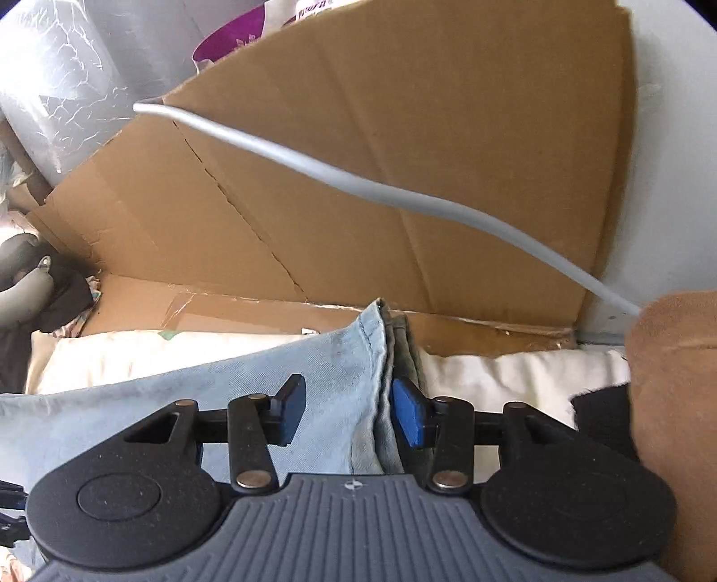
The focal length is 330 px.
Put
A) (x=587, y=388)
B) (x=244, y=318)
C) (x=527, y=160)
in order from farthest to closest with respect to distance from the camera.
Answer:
1. (x=244, y=318)
2. (x=587, y=388)
3. (x=527, y=160)

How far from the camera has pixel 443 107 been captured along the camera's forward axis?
0.373 ft

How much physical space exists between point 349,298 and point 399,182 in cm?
13.0

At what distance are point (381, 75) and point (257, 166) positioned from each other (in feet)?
0.314

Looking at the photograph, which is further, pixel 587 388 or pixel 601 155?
pixel 587 388

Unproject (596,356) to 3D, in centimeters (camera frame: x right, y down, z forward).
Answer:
(15.6, 4.1, 17.6)

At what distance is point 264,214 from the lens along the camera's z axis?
21.2 centimetres

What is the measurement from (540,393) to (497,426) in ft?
0.389

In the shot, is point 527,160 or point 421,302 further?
point 421,302

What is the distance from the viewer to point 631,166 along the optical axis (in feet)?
0.326

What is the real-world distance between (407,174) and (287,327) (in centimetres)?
18.6

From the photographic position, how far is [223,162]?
0.184m

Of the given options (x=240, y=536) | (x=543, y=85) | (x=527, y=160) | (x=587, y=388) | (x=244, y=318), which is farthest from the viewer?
(x=244, y=318)

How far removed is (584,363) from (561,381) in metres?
0.021

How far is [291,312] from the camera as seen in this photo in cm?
29.7

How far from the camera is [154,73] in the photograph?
0.836 ft

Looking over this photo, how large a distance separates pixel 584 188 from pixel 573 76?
53mm

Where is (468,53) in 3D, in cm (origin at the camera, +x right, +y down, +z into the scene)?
(3.8, -8.4, 9.1)

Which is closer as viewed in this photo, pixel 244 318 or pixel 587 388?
pixel 587 388

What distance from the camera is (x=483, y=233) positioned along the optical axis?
0.535ft

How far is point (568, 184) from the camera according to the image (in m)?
0.121

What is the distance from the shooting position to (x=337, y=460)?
163 mm

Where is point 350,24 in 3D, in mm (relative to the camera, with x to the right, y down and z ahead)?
(-3, -99, 95)
